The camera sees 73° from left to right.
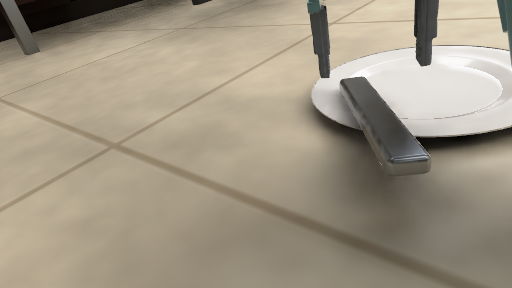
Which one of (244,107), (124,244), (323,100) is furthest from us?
(244,107)

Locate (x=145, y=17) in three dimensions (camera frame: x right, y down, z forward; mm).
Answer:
(-572, -654, 1792)

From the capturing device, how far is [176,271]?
0.27 meters

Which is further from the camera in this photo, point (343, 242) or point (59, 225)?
point (59, 225)

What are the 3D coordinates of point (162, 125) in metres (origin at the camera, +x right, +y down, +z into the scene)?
(-0.141, -0.028, 0.523)

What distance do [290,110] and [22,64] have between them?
123.9 cm

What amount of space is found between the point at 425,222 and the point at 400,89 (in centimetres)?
24.1

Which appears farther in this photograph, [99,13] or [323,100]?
[99,13]

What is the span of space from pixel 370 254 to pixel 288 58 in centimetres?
50.6

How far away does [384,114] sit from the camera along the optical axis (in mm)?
340

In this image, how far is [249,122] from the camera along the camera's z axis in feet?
1.55

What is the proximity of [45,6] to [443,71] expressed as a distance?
2.61 metres

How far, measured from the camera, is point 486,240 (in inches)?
9.34

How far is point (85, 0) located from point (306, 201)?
2.83 meters

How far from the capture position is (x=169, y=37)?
1.15 m

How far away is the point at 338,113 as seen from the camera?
0.41 metres

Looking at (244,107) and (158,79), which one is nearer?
(244,107)

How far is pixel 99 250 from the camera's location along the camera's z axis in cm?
30.8

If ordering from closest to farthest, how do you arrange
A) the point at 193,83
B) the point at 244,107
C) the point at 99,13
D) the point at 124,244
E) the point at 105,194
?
1. the point at 124,244
2. the point at 105,194
3. the point at 244,107
4. the point at 193,83
5. the point at 99,13

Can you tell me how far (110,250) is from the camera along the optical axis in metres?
0.30

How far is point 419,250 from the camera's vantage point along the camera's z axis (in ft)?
0.79

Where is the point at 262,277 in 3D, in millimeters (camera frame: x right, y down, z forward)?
(5, 96, 248)

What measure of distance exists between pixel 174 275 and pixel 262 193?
109 mm
